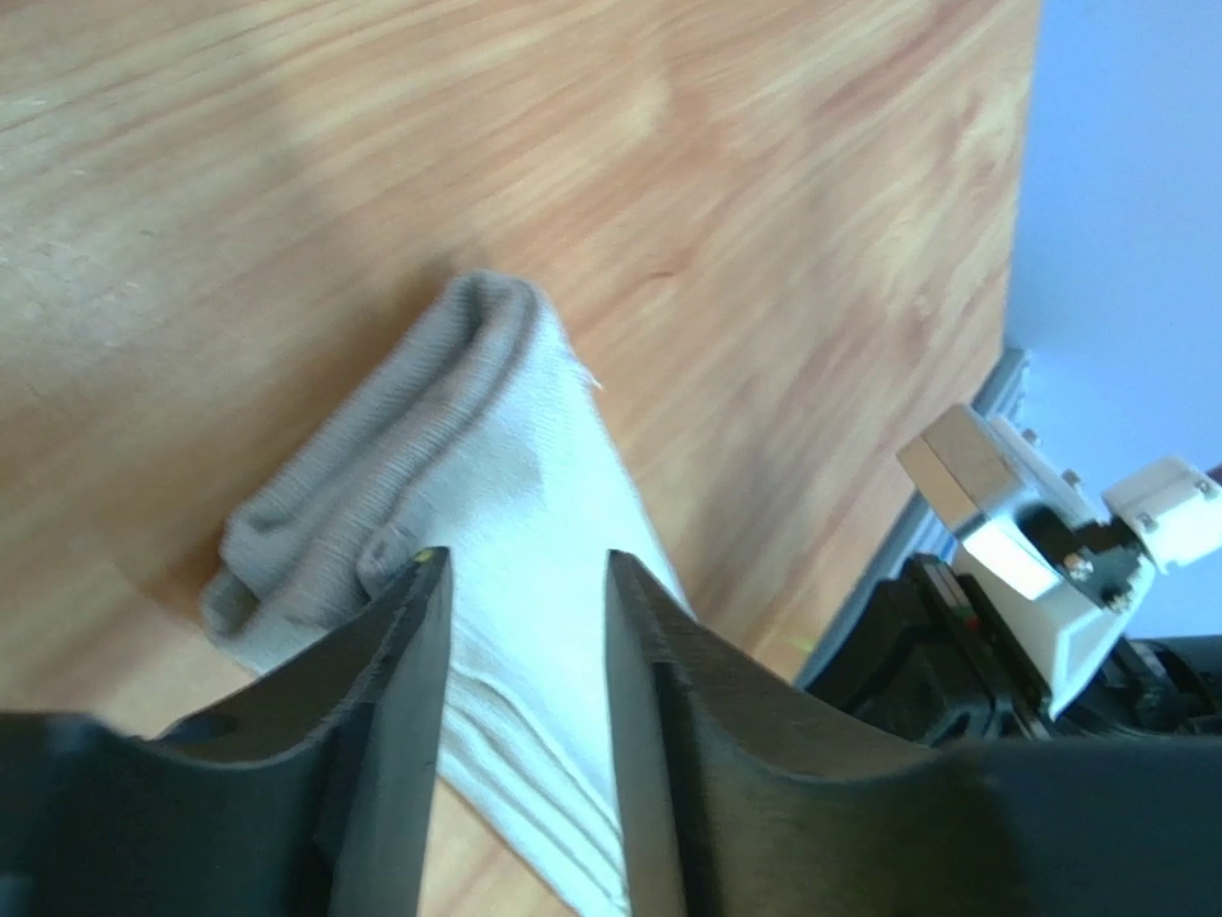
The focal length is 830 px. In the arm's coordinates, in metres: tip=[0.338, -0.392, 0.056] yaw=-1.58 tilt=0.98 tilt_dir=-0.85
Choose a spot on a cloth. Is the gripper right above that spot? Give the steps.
Cloth: pixel (461, 460)
Where the gripper would land: (442, 538)
Gap right in the picture ≈ 0.005 m
Gap up in the picture ≈ 0.015 m
Picture right, in the arm's axes = (cos(yaw), sin(yaw)) = (cos(-1.58), sin(-1.58)) = (-0.009, -1.000)
Picture up, in the arm's axes = (-sin(yaw), cos(yaw)) = (1.000, -0.009)
Move = gap right × picture right + gap up × picture up = 0.005 × (-0.009, -1.000) + 0.015 × (1.000, -0.009) = (0.015, -0.005) m
Goal = tip + move = (0.338, -0.392) + (0.015, -0.005) = (0.353, -0.397) m
Distance to move = √(0.015² + (-0.005)²) = 0.016 m
Lined up (within 0.02 m)? 0.016 < 0.02, so yes
